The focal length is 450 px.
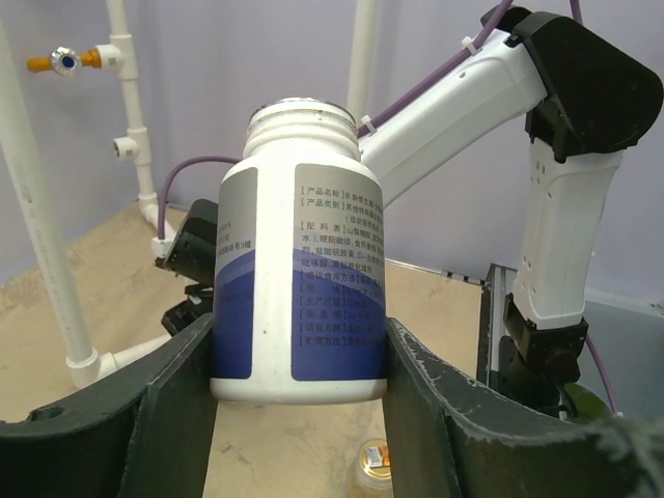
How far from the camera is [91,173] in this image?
2.672 ft

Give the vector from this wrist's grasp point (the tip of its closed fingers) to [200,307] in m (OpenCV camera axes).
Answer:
(-0.128, 0.036, 0.317)

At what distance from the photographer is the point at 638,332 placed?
27.23 inches

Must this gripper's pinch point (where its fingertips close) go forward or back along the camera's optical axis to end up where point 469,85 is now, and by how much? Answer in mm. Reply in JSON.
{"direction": "forward", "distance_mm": 185}

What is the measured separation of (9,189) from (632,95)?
78.8cm

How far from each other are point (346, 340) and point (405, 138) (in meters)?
0.271

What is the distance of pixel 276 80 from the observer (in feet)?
2.545

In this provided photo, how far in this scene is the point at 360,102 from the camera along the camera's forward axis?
1.885 ft

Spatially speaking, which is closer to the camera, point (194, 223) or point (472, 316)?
point (194, 223)

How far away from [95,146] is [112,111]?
76 millimetres

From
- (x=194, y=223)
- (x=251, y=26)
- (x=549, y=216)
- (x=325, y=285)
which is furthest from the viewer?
(x=251, y=26)

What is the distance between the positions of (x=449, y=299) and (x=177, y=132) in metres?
0.616

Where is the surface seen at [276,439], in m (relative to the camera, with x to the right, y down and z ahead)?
(-0.062, 0.212, 0.496)

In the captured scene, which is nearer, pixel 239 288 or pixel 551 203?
pixel 239 288

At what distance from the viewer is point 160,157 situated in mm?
943

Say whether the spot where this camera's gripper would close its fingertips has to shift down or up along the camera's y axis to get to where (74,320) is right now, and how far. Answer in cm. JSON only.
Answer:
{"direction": "down", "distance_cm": 5.1}

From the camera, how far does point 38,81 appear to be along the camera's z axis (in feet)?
2.214

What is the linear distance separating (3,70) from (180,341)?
13.80 inches

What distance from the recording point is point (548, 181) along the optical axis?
395 millimetres

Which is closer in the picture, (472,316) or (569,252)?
(569,252)

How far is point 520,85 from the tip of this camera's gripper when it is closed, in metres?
0.277

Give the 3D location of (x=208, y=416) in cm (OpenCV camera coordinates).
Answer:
(-3.4, 4.6, 12.1)

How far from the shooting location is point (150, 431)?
8.0cm

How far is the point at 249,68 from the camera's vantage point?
782 millimetres

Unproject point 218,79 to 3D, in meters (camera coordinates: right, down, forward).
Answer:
(-0.207, -0.309, 0.811)

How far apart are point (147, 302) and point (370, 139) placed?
18.06 inches

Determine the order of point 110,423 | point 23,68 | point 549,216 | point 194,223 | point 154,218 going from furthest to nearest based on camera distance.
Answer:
point 154,218, point 23,68, point 549,216, point 194,223, point 110,423
